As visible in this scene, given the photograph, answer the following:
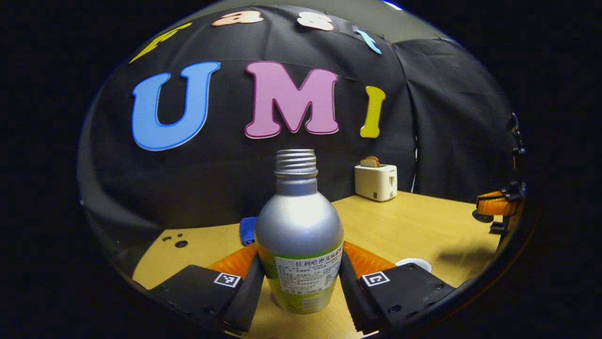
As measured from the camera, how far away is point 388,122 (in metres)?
0.71

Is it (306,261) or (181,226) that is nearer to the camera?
(306,261)

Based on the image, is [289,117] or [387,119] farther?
[387,119]

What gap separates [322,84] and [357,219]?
576mm

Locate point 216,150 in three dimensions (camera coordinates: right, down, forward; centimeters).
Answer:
(-25.5, -7.3, 40.2)

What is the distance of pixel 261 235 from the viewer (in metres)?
0.09

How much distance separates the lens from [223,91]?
0.36 meters

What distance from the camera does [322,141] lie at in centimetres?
55.8

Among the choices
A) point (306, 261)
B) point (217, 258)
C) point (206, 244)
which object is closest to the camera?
point (306, 261)

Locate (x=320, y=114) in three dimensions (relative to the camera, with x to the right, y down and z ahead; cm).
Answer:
(7.5, -23.9, 51.2)

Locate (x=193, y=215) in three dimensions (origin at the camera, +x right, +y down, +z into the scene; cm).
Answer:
(-37.0, 17.2, 40.3)

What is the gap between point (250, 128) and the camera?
0.42m

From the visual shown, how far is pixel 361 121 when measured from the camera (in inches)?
24.18

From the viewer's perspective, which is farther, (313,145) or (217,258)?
(313,145)

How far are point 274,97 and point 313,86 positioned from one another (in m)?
0.16

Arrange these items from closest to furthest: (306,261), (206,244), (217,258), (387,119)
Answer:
(306,261) < (217,258) < (206,244) < (387,119)

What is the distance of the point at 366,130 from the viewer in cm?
64.1

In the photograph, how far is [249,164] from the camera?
456mm

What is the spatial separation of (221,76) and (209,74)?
50 millimetres

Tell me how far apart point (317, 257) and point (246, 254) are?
0.212ft

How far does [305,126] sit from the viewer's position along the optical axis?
50.3 centimetres

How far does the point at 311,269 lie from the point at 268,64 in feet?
1.94

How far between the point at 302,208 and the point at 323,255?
0.128ft
